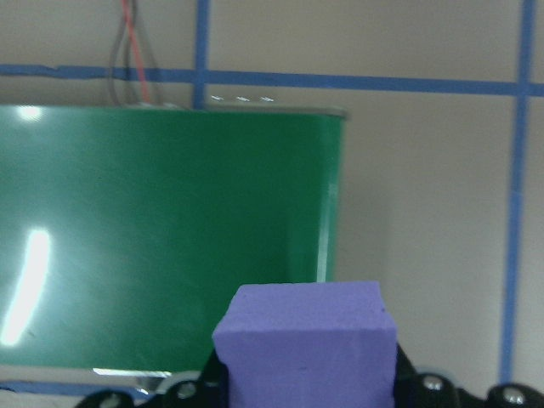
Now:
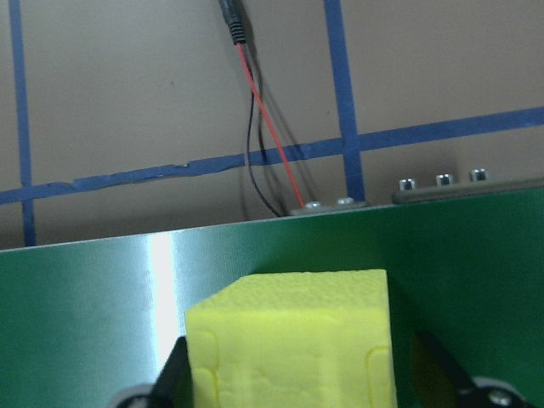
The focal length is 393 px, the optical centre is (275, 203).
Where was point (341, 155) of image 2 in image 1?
[191, 84]
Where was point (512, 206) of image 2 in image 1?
[281, 124]
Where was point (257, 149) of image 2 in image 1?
[122, 66]
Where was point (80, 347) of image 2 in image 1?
out of view
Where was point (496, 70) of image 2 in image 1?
[317, 42]
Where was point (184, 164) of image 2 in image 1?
[54, 67]
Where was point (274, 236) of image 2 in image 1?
[107, 121]
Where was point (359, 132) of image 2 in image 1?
[208, 68]
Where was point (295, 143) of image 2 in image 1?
[155, 67]
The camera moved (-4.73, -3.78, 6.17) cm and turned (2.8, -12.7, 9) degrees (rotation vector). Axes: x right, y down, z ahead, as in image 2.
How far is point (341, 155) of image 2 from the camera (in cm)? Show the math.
In image 1: (191, 84)
Lens distortion: small
With the camera's turn undone = (191, 84) rotated by (-2.8, 12.7, -9) degrees = (264, 115)
Parallax in x = 264 − 341 = -77 px
Pixels from centre = 264 − 275 = -11 px
Depth = (focal length × move right − pixels from centre × move ahead) / parallax = (393 × (-4.73) − (-11) × 6.17) / (-77) = (-1858.89 − (-67.87)) / (-77) = -1791.02 / (-77) = 23.3 cm
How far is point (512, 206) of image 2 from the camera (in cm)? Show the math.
In image 1: (281, 124)
Lens distortion: small
With the camera's turn undone = (281, 124) rotated by (-2.8, 12.7, -9) degrees = (358, 135)
Parallax in x = 358 − 512 = -154 px
Pixels from centre = 358 − 275 = 83 px
Depth = (focal length × move right − pixels from centre × move ahead) / parallax = (393 × (-4.73) − 83 × 6.17) / (-154) = (-1858.89 − 512.11) / (-154) = -2371 / (-154) = 15.4 cm
